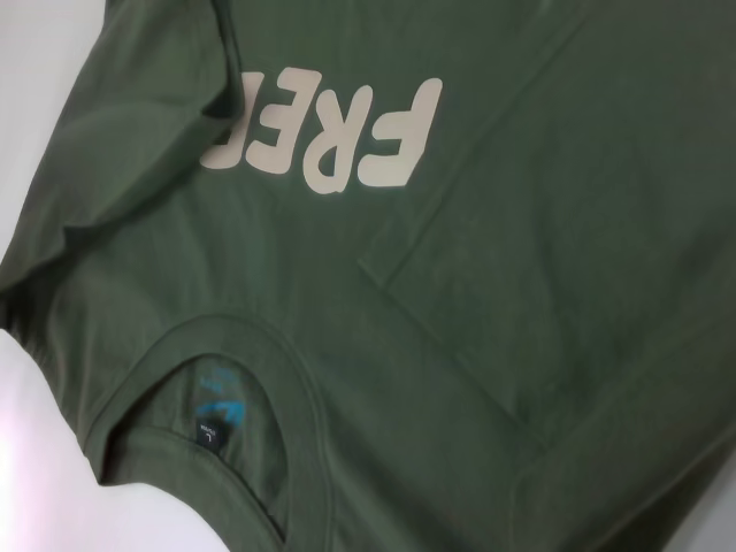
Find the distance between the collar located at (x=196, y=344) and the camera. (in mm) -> 353 millimetres
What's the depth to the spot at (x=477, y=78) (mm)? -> 276 millimetres
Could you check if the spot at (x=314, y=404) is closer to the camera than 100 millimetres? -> No
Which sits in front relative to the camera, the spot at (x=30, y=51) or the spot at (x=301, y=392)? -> The spot at (x=301, y=392)
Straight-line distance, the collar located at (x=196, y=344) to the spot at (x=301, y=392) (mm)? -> 80 millimetres
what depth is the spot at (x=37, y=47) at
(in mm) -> 593 millimetres
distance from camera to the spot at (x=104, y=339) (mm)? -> 412 millimetres
